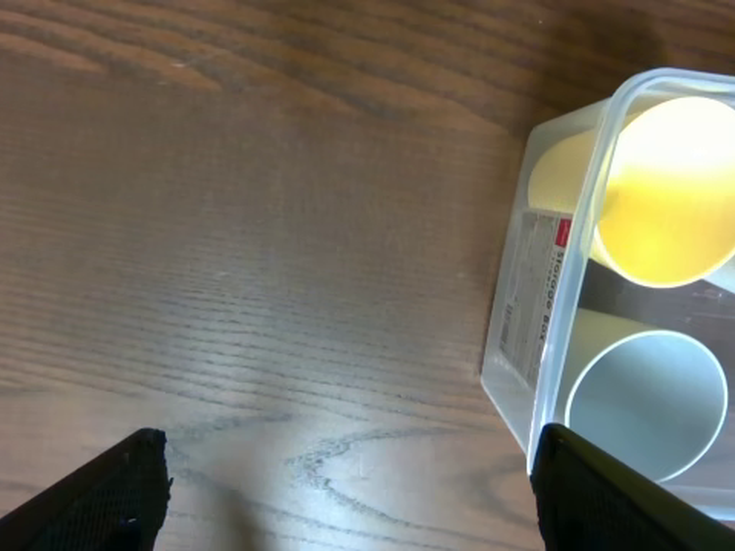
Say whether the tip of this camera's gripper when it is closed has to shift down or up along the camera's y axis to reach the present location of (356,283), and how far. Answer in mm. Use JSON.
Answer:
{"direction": "up", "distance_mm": 29}

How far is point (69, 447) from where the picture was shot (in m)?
0.286

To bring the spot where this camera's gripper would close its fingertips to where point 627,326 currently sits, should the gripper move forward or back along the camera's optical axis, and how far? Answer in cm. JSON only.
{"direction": "forward", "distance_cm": 13.6}

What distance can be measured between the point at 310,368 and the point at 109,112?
0.180 metres

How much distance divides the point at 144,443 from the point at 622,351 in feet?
0.868

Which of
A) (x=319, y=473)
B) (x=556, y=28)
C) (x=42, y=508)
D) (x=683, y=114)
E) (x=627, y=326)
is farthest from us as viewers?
(x=319, y=473)

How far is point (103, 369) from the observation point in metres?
0.280

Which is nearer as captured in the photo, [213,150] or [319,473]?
[213,150]

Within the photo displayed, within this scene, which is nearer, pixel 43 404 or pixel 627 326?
pixel 627 326

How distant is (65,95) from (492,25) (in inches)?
9.09

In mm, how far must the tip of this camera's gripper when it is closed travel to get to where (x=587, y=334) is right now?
176

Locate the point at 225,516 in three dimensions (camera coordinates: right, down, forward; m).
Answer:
(-0.090, 0.153, 0.309)

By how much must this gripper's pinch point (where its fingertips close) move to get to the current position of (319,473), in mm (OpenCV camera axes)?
(-25, 92, 217)

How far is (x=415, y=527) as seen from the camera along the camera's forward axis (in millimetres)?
329

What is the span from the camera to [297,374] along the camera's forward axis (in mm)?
298

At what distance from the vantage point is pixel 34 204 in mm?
258

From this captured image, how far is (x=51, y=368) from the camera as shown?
0.276 metres

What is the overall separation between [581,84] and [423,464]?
9.72 inches

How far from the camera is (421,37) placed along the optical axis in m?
0.269

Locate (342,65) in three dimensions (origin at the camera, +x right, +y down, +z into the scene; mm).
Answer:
(-14, -113, 267)

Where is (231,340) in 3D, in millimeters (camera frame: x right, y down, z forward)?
(-80, 38, 288)

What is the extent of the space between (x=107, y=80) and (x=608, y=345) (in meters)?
0.277

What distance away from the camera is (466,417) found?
12.54 inches

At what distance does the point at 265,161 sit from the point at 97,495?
227 millimetres

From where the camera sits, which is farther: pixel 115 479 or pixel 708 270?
pixel 708 270

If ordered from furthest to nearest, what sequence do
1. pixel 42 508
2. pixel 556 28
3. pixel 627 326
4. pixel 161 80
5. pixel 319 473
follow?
1. pixel 319 473
2. pixel 556 28
3. pixel 161 80
4. pixel 627 326
5. pixel 42 508

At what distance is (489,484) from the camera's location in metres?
0.330
